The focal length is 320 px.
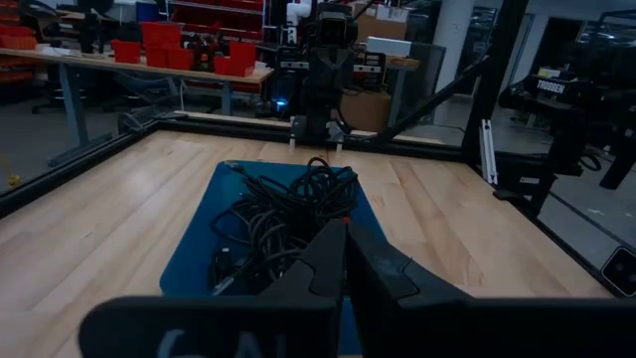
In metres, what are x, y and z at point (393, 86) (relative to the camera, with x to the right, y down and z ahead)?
(0.534, -0.705, 2.356)

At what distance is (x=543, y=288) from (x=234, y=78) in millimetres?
2143

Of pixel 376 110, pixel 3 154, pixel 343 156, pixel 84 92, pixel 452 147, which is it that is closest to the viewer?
pixel 343 156

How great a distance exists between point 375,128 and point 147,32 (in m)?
1.683

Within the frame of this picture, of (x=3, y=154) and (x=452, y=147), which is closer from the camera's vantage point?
(x=452, y=147)

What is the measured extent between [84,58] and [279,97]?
5.911ft

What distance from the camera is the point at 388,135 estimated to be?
78.5cm

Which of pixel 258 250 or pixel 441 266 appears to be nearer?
pixel 258 250

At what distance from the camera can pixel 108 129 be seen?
10.392ft

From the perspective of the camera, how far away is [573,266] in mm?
427

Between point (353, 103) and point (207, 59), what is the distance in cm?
107.3

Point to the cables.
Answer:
[283,213]

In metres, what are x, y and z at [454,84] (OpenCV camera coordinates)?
(0.296, -0.216, 0.706)

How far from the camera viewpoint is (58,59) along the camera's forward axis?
2135mm

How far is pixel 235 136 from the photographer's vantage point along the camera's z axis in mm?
759

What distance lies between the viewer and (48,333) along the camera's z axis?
10.06 inches

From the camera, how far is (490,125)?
28.38 inches

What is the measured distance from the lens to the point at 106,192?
1.511ft
